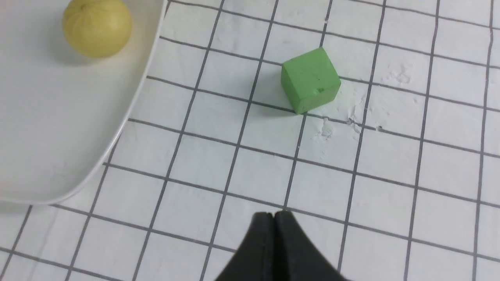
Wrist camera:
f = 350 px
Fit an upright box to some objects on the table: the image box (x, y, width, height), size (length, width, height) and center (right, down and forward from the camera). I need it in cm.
green cube: [281, 47, 60, 67], [3.8, 3.7, 3.8], [4.7, -4.4, 29.0] cm

